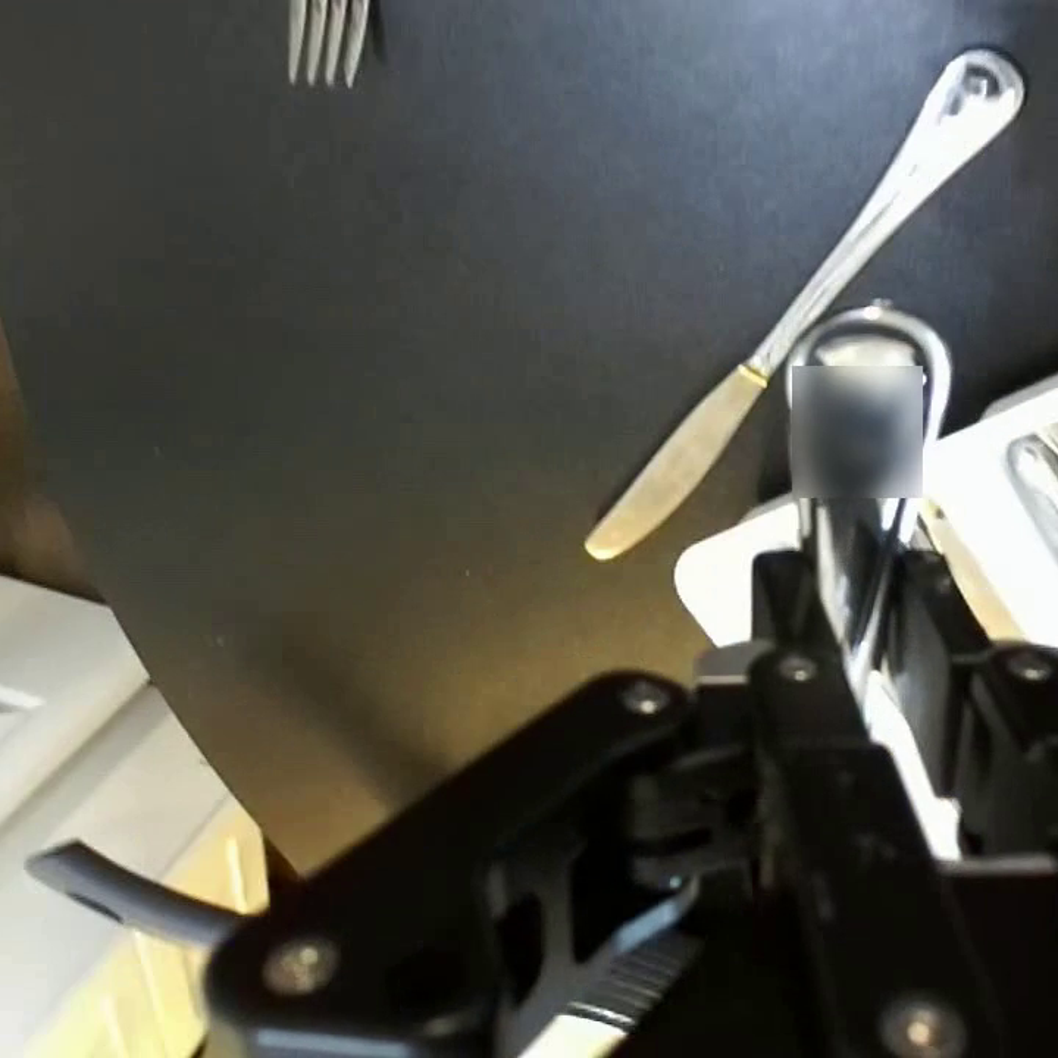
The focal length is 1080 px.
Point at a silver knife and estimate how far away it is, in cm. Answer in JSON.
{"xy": [974, 100], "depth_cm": 29.3}
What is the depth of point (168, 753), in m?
1.602
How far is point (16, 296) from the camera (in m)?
0.437
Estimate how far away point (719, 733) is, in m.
0.123
